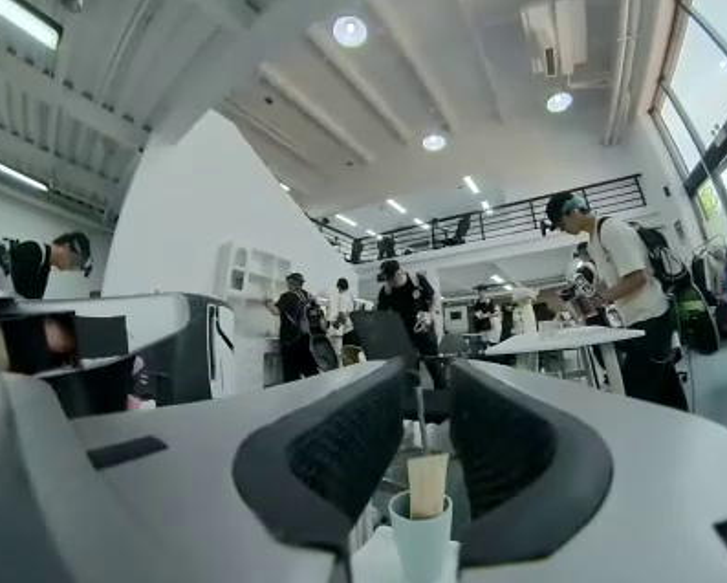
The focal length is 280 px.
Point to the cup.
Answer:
(425, 543)

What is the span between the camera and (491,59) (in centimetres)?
380.6

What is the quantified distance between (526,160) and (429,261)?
3447 millimetres

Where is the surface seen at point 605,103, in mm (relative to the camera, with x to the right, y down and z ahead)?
(5274, -4011, 3703)

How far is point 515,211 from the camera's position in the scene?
5439mm

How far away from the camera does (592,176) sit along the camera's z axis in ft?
14.047

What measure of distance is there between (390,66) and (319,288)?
477.6 centimetres

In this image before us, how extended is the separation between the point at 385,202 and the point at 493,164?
127.79 inches

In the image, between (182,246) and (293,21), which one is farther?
(182,246)

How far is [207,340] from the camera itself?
2032mm

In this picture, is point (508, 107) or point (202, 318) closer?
point (202, 318)

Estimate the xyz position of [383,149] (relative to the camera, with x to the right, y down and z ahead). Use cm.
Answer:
(47.1, -410.6, 738.9)

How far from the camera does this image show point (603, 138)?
158.26 inches

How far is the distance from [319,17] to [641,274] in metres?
2.110

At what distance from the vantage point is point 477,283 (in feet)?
22.776

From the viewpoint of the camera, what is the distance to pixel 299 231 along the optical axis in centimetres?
468.1

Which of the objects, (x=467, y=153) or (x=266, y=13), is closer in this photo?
(x=266, y=13)

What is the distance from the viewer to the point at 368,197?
7749 mm
